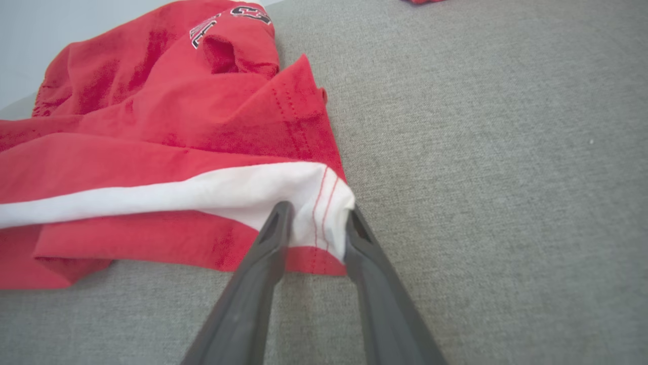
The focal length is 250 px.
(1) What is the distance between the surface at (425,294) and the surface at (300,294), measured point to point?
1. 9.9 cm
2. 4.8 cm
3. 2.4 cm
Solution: 2
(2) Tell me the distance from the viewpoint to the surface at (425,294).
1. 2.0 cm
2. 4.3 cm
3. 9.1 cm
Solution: 3
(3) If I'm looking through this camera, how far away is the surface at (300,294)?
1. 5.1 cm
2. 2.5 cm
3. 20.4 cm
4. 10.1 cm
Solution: 4
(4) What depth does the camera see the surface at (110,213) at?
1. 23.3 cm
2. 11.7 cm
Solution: 2
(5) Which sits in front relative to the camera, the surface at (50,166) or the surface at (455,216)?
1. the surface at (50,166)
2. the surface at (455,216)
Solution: 2
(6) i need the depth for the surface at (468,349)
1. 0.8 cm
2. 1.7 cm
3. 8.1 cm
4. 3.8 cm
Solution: 3
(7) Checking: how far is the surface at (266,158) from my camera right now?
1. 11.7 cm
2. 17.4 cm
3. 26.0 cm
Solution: 1
